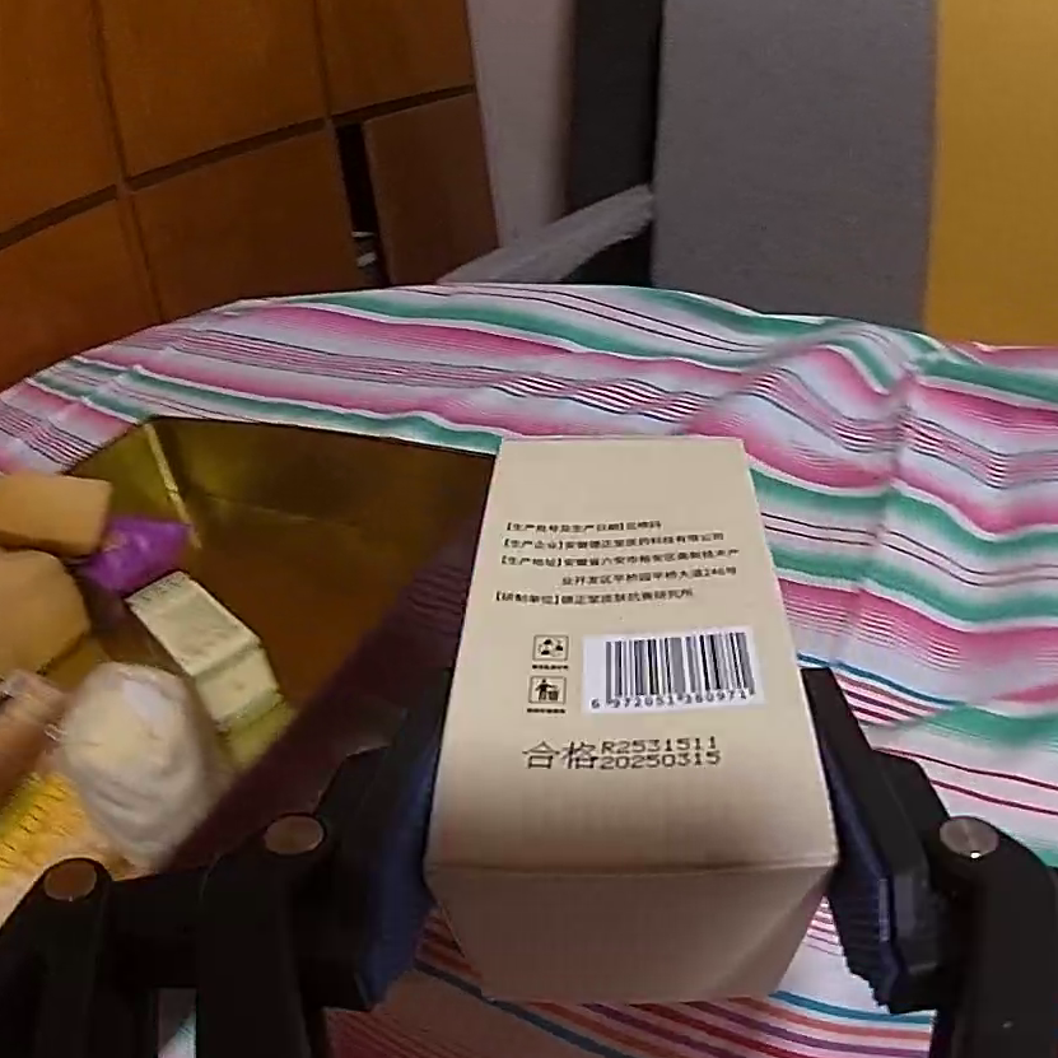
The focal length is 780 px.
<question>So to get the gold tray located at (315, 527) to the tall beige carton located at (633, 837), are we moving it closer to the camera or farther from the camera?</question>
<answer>closer</answer>
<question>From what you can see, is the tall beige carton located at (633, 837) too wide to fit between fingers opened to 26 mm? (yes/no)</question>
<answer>yes</answer>
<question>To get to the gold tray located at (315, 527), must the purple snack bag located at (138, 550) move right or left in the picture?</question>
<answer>right</answer>
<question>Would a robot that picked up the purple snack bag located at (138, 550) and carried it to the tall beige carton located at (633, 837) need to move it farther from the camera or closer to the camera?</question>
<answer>closer</answer>
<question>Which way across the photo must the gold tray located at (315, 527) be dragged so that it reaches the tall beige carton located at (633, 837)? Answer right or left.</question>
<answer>right</answer>
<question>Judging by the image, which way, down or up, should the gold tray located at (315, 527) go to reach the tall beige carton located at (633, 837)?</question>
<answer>down</answer>
